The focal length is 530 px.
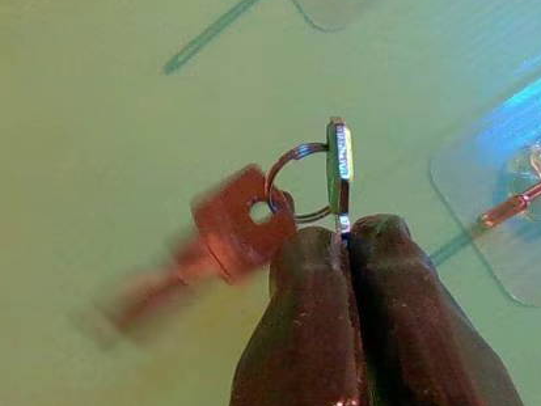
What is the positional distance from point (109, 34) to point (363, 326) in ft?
0.531

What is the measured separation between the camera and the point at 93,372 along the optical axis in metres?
0.183

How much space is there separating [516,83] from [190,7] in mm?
112

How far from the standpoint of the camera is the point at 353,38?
171mm

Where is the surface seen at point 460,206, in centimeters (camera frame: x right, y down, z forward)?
(5.7, 0.1, 15.5)

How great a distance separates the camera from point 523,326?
148mm

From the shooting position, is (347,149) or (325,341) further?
(347,149)

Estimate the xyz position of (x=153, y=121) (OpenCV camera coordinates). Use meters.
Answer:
(-0.040, -0.028, 0.188)

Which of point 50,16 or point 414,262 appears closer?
point 414,262

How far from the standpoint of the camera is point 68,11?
0.666 feet

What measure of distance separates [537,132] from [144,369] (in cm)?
14.3

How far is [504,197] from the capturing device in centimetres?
15.2

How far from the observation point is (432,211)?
0.157 meters

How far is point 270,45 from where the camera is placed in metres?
0.179

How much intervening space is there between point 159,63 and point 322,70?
0.193 ft

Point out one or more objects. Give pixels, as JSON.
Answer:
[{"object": "keys", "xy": [278, 211]}]

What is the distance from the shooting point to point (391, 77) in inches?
6.54

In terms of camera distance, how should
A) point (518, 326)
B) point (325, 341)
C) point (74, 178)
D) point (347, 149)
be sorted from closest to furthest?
point (325, 341) < point (347, 149) < point (518, 326) < point (74, 178)
